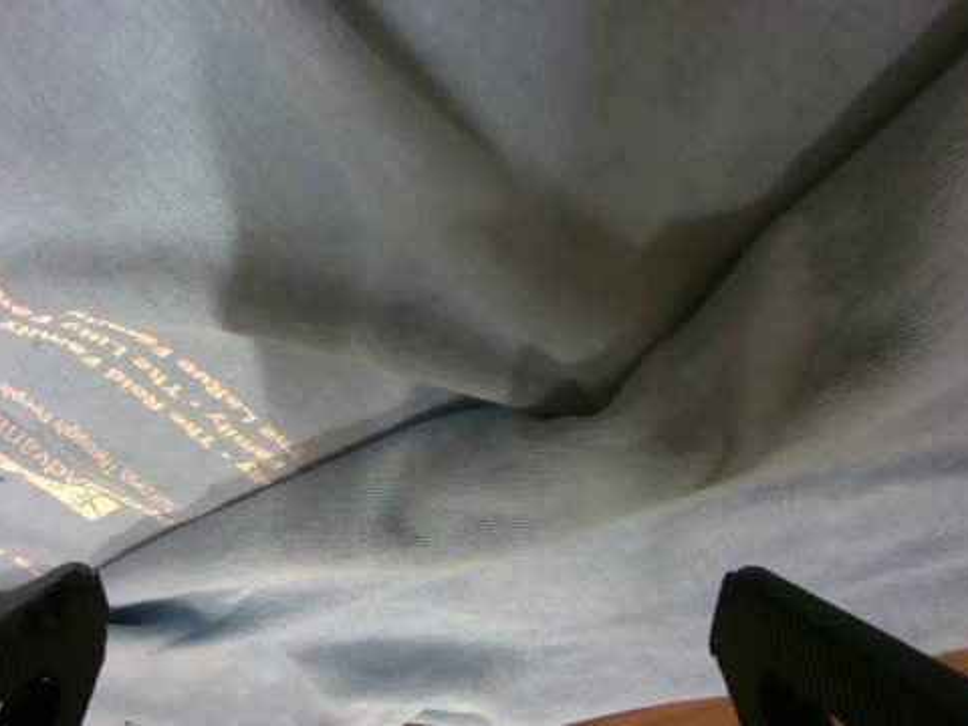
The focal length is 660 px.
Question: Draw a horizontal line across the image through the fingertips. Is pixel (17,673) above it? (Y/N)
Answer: N

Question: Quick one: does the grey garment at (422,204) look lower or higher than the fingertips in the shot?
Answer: higher

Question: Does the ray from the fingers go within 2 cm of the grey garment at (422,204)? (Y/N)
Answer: N

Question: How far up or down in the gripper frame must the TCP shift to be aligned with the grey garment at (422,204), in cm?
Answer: up 5.0

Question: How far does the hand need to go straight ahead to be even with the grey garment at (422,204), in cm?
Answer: 3.4

